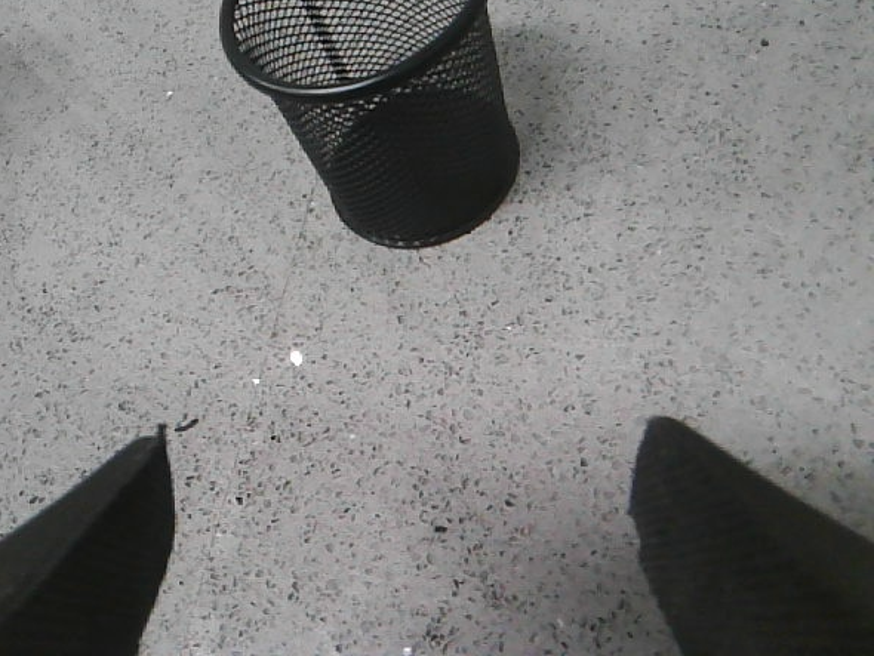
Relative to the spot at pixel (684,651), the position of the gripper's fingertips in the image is higher.
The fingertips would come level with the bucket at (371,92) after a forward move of 0.115 m.
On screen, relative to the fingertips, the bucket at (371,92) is higher.
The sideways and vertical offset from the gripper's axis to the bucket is 0.009 m to the left and 0.050 m up.
